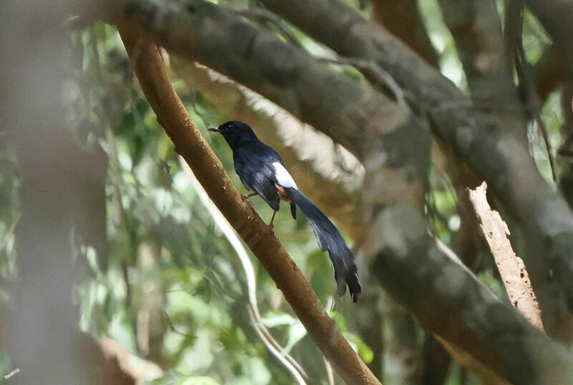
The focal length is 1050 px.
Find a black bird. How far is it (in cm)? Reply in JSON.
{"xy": [283, 188], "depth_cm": 118.9}
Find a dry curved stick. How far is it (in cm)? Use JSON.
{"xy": [250, 283], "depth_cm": 123.9}
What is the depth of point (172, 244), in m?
1.221
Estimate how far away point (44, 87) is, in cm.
78.3
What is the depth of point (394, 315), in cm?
127.5
